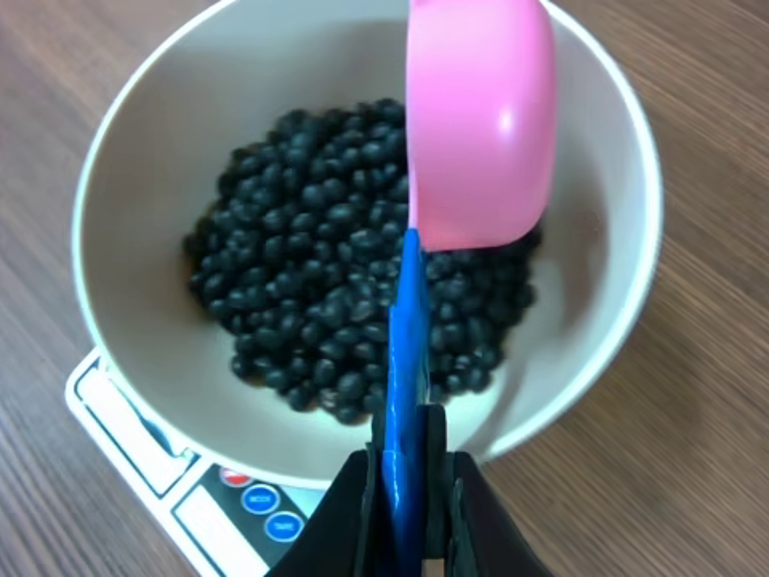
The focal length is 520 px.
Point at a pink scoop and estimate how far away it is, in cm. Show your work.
Location: (481, 104)
Endpoints: (407, 125), (555, 125)
Size in pixels = 555 - 407 = 148 px
True size: about 3.4 cm
Distance from the camera = focal length * true size / size in pixels = 520 * 3.4 / 148 = 11.9 cm
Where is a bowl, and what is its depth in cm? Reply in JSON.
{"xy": [268, 56], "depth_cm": 19.2}
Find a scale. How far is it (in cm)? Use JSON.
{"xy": [233, 518], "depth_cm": 20.4}
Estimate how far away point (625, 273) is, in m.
0.146
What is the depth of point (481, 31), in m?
0.116
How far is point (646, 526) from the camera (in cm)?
20.6
